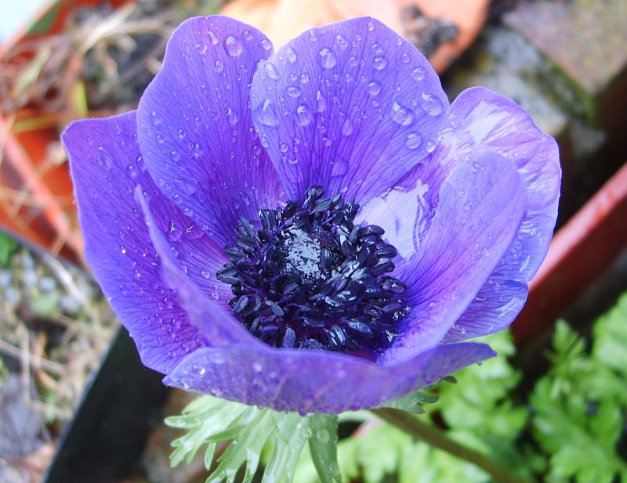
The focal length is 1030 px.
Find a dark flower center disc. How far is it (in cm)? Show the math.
Location: (314, 277)
Opposite edges: (228, 246), (402, 315)
Apparent size = √((402 - 228)² + (315 - 246)²) = 187 px
True size ≈ 2.5 cm
Depth = focal length · true size / apparent size = 1030 · 2.5 / 187 = 13.8 cm
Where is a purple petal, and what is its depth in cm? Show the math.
Location: (314, 376)
Opposite edges: (164, 380), (493, 355)
Apparent size = √((493 - 164)² + (380 - 355)²) = 330 px
True size ≈ 3.4 cm
Depth = focal length · true size / apparent size = 1030 · 3.4 / 330 = 10.6 cm
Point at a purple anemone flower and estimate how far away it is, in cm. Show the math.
Location: (309, 216)
Opposite edges: (78, 200), (552, 228)
Apparent size = √((552 - 78)² + (228 - 200)²) = 475 px
True size ≈ 6.0 cm
Depth = focal length · true size / apparent size = 1030 · 6.0 / 475 = 13.0 cm
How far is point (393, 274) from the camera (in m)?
0.140
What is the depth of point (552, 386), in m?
0.197
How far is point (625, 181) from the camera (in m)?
0.190
